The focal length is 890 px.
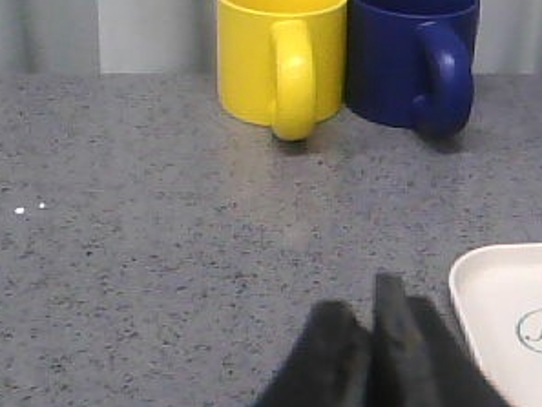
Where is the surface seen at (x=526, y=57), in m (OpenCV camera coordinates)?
(0.199, -0.114, 0.679)

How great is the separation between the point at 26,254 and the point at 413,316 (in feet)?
1.285

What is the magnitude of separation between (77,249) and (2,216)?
55mm

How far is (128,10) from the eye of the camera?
64.1 centimetres

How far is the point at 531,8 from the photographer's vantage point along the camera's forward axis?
2.155ft

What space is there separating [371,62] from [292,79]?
75 millimetres

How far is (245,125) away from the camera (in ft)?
1.959

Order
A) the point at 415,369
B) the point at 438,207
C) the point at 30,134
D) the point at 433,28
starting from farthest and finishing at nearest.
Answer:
the point at 30,134
the point at 433,28
the point at 438,207
the point at 415,369

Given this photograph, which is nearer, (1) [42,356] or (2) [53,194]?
(1) [42,356]

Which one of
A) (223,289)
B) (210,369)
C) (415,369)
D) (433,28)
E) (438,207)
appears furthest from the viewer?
(433,28)

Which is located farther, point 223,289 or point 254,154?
point 254,154

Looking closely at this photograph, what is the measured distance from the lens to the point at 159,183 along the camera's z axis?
1.755 ft

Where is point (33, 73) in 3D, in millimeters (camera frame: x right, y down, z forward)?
(-169, -94, 665)

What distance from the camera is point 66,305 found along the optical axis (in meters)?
0.440

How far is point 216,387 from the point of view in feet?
1.281

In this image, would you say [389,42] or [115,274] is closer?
[115,274]

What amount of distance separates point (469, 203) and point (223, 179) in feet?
0.479

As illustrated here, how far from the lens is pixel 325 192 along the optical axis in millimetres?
524

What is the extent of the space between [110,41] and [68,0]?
4.6cm

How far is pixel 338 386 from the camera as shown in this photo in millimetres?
95

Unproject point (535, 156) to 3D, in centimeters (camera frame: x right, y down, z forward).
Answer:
(17.0, -3.0, 56.1)

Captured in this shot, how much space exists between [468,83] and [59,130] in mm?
262

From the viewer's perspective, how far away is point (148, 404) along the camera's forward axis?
0.383 meters
